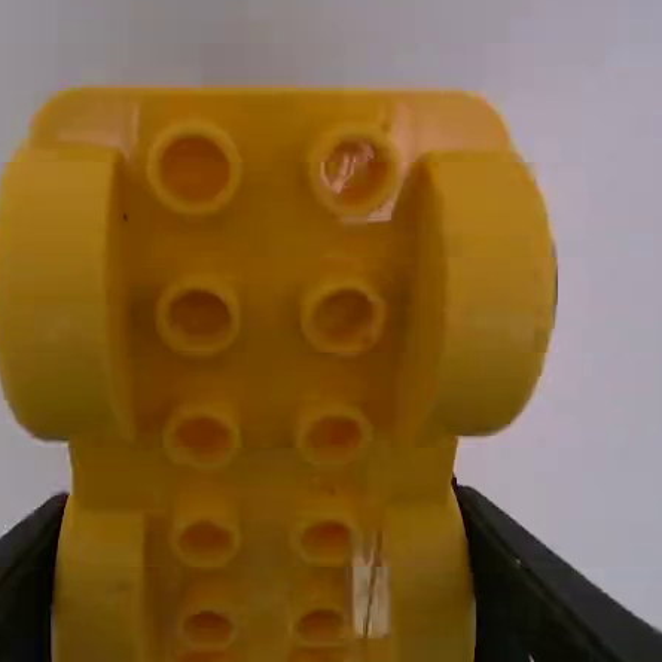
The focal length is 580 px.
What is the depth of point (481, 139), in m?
0.07
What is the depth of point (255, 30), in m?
0.14
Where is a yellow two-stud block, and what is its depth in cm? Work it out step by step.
Position in the image: (264, 296)
Edge pixels: (0, 375), (537, 375)
Size in the image = 537 - 0 = 537 px
Actual size ≈ 5.8 cm
Depth = focal length · actual size / size in the image = 580 · 5.8 / 537 = 6.3 cm
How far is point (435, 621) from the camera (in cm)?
7.9
